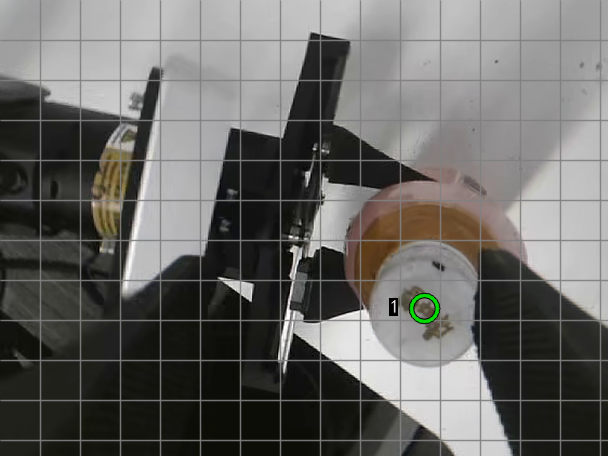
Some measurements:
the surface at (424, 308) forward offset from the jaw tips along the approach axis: 0.3 inches
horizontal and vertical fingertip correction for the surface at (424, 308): 0.8 inches right, 0.4 inches down
